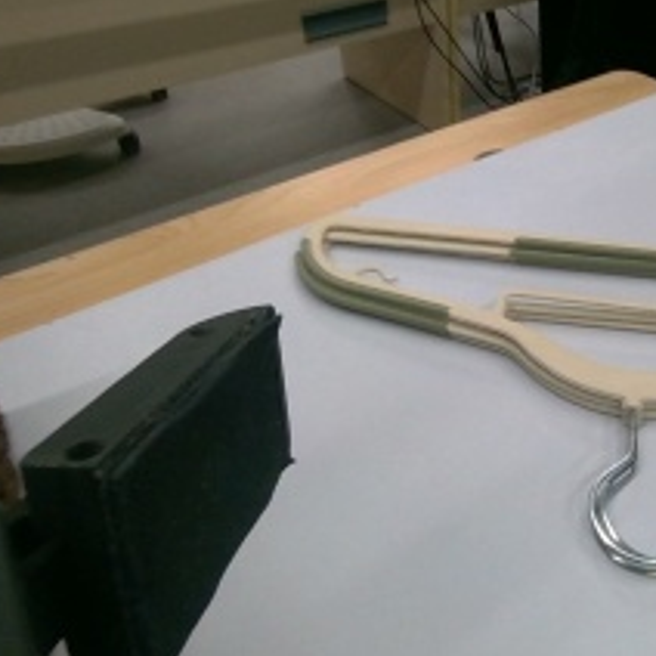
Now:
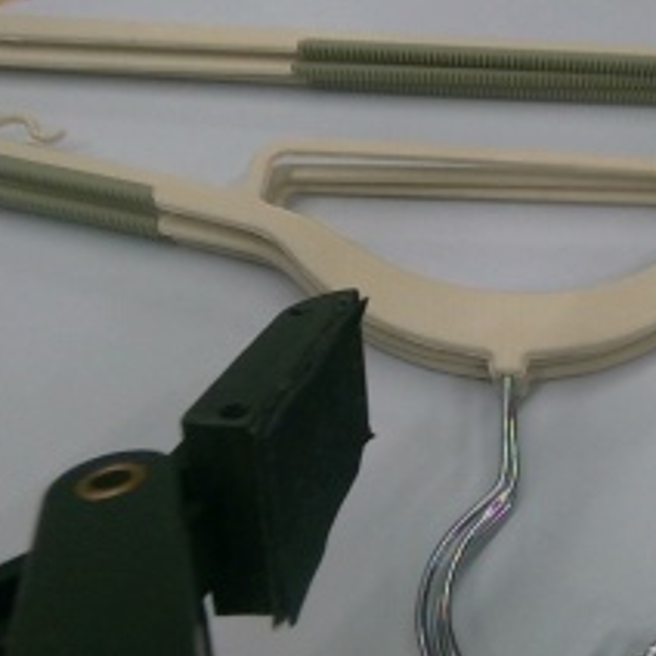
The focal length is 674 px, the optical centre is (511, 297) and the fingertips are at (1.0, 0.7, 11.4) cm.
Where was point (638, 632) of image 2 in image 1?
out of view
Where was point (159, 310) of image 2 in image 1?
[448, 369]
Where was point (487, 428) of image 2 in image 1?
[620, 438]
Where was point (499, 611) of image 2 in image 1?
[626, 516]
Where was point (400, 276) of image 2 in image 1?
[577, 358]
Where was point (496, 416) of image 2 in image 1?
[625, 432]
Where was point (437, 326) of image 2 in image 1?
[597, 382]
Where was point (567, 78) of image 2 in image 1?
out of view
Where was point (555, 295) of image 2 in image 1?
out of view
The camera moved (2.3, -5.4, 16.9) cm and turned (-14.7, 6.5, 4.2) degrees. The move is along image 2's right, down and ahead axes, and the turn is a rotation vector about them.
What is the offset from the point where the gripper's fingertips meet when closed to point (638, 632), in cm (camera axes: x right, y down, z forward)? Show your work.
In image 1: out of view, so can't triangulate
Depth by eye ≈ 14.5 cm
Right of the camera = (x - centre x) * depth / focal length = (638 - 511) * 14.5 / 674 = 2.7 cm
Down from the camera = (y - centre y) * depth / focal length = (632 - 297) * 14.5 / 674 = 7.2 cm
From the fingertips = (right, down, depth) - fingertips = (2.7, 7.2, 14.5) - (1.0, 0.7, 11.4) = (1.7, 6.5, 3.1) cm
Would the fingertips close on that exact spot? no
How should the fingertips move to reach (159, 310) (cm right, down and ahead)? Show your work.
In image 1: (448, 369)
Lens distortion: small
With the camera's turn undone = (448, 369) rotated by (14.7, -6.5, -4.2) degrees = (368, 202)
Disparity in x = 368 - 159 = 209 px
Pixels from centre = 368 - 511 = -143 px
Depth = (focal length * move right - pixels from centre * move ahead) / disparity = (674 * 2.3 - (-143) * 16.9) / 209 = (1550.2 - (-2416.7)) / 209 = 3966.9 / 209 = 19.0 cm
Right of the camera = (x - centre x) * depth / focal length = (159 - 511) * 19.0 / 674 = -9.9 cm
Down from the camera = (y - centre y) * depth / focal length = (310 - 297) * 19.0 / 674 = 0.4 cm
From the fingertips = (right, down, depth) - fingertips = (-9.9, 0.4, 19.0) - (1.0, 0.7, 11.4) = (-10.9, -0.3, 7.6) cm
Would the fingertips close on that exact spot? no
